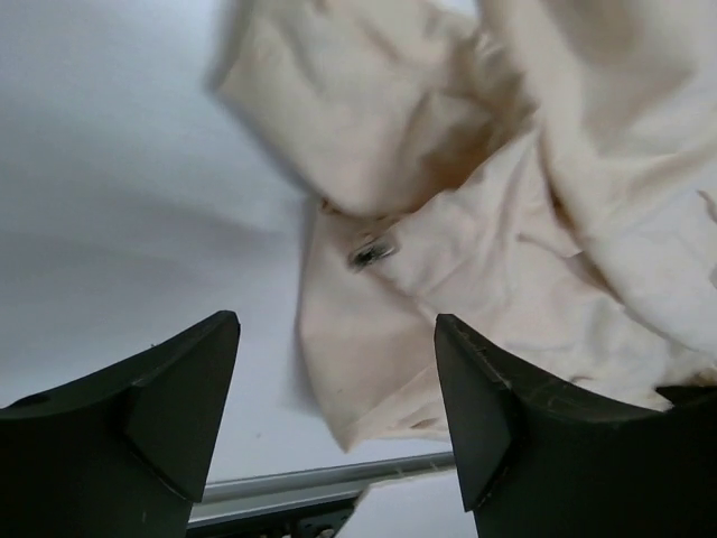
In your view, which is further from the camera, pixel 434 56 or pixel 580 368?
pixel 580 368

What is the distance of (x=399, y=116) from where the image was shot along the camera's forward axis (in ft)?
0.630

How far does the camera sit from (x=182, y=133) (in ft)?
0.531

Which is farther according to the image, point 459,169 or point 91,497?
point 459,169

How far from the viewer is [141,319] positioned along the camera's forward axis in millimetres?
200

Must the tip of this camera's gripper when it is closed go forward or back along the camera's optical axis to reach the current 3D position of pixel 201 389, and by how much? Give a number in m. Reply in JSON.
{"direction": "back", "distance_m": 0.034}

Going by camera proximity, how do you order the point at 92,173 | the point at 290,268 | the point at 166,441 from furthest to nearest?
the point at 290,268 → the point at 92,173 → the point at 166,441

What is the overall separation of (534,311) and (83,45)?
13.39 inches

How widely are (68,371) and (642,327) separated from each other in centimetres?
51.5

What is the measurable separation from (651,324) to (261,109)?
0.439m

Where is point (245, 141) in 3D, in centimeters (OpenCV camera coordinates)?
(-4.1, -5.2, 17.4)

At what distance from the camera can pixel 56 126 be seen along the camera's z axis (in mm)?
143

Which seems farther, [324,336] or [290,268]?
[324,336]

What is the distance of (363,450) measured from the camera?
0.372 meters

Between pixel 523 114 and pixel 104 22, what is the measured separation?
0.144m

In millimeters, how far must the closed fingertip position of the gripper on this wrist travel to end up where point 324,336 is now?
112

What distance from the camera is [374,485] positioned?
0.413 metres

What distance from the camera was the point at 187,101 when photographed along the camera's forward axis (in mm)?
156

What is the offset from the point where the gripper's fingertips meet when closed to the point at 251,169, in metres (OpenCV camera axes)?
(-0.035, -0.060, 0.033)

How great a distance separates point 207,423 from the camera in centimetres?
12.1

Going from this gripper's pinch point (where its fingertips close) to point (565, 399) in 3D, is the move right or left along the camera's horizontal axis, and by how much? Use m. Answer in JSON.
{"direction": "right", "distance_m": 0.042}

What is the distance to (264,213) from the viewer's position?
19.7 centimetres

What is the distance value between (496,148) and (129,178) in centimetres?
14.3

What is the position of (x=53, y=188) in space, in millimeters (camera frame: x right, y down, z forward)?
(-104, -30, 153)

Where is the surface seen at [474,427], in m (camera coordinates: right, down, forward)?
(0.029, 0.035, 0.100)

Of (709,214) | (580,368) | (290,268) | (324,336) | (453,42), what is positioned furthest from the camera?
(580,368)

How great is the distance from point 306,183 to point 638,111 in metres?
0.174
